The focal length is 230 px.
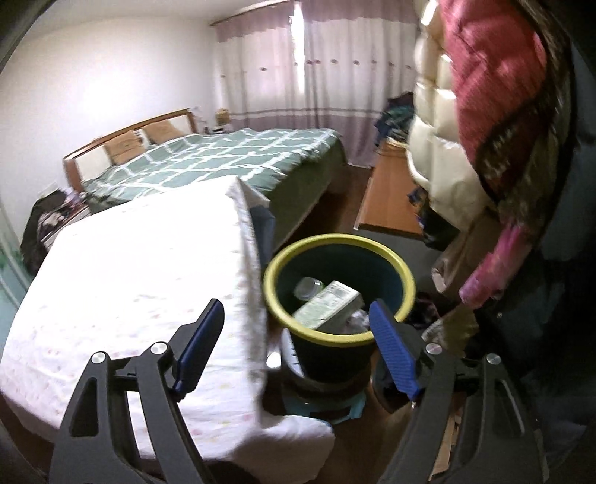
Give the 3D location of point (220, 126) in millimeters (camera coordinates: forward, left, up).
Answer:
(3303, 1249, 1957)

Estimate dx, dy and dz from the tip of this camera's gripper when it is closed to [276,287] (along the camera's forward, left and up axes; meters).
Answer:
(0.237, 0.032, -0.035)

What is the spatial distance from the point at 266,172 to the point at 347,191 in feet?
4.87

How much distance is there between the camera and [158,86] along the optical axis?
2.08 m

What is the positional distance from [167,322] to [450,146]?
18.23 inches

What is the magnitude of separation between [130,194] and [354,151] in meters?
2.61

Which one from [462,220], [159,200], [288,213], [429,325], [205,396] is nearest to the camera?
[205,396]

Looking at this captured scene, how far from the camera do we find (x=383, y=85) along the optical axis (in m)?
2.18

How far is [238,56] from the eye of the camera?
252.6cm

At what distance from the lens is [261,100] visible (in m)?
2.87

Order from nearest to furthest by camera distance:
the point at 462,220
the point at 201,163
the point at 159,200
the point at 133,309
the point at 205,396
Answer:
the point at 205,396
the point at 133,309
the point at 462,220
the point at 159,200
the point at 201,163

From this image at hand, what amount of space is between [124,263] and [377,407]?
959 mm

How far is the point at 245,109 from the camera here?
9.883ft

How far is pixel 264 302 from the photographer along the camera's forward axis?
0.37 meters

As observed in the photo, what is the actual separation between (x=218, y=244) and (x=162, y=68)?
332.4 cm

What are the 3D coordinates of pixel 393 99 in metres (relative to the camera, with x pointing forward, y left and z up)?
(1.998, -1.080, 1.595)

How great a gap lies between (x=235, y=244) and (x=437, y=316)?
0.70 metres

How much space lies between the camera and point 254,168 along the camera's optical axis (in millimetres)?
1153

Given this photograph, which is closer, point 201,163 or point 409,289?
point 409,289

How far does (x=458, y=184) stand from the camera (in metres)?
0.26

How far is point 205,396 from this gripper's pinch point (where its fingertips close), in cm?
14.0

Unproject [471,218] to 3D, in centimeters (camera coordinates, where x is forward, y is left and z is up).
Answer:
(28.0, -27.6, 4.0)

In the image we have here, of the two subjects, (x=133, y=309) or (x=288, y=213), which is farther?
(x=288, y=213)

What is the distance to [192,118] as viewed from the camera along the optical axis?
275.1cm

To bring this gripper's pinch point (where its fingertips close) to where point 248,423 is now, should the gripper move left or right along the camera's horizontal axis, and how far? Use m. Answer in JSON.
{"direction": "left", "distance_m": 0.041}

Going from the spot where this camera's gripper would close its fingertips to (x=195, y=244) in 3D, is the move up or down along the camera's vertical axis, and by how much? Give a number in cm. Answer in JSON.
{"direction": "up", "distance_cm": 3.7}

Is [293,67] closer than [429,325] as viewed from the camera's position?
No
